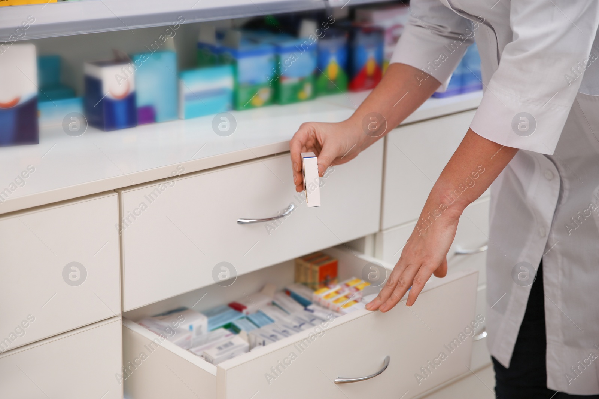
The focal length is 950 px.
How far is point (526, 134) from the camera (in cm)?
132.3
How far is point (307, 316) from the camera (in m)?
1.741
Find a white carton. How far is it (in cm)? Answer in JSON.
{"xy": [311, 179], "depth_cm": 147.2}
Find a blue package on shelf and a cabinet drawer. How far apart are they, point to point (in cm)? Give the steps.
Blue package on shelf: at (155, 86), depth ~ 168.7 cm
Cabinet drawer: at (213, 228), depth ~ 153.5 cm
Offset across the image ~ 27.5 cm
Depth offset = 168.7 - 153.5 = 15.2 cm
Straight-line distance = sqrt(offset across the image**2 + depth offset**2) = sqrt(27.5**2 + 15.2**2) = 31.4 cm
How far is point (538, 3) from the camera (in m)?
1.280
